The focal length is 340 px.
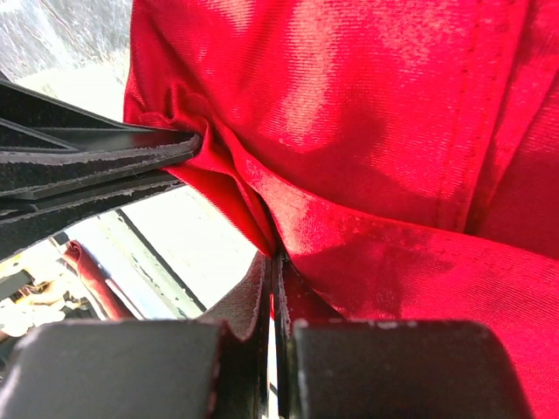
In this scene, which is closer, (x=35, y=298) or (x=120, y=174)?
(x=120, y=174)

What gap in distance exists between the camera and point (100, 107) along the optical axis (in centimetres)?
19.4

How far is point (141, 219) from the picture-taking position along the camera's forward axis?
0.279 meters

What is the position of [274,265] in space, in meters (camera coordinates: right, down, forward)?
(-0.001, 0.020, 0.125)

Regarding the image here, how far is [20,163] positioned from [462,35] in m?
0.106

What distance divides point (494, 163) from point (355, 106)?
0.032 metres

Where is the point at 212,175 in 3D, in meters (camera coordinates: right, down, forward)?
(-0.024, -0.013, 0.127)

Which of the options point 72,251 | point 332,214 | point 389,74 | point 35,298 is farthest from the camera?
point 35,298

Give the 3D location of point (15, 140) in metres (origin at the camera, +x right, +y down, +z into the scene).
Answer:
(-0.079, -0.021, 0.102)

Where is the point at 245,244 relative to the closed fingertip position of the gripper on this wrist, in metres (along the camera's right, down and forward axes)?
(-0.014, -0.003, 0.025)

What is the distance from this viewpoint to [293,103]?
0.091 metres

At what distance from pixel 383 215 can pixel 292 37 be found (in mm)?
50

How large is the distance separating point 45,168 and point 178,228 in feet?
0.455

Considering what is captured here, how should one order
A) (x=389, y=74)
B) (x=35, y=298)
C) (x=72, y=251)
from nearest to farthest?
(x=389, y=74) < (x=72, y=251) < (x=35, y=298)

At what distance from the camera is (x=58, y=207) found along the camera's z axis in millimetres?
97

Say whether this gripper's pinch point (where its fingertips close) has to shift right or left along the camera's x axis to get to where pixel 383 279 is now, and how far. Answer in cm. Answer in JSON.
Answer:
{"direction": "right", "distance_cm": 3.3}

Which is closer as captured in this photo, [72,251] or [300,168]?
[300,168]

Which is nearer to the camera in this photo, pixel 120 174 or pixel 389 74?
pixel 389 74

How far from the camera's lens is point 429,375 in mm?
31

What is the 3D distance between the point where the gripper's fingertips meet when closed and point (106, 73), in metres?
0.120

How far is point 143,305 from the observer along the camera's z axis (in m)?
0.568

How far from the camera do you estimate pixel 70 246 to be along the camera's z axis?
2.295ft

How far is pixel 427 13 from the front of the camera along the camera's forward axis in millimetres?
62

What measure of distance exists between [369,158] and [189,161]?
65mm

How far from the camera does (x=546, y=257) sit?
0.070m

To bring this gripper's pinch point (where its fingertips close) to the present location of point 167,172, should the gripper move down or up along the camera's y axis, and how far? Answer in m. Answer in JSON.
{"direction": "up", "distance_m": 0.034}
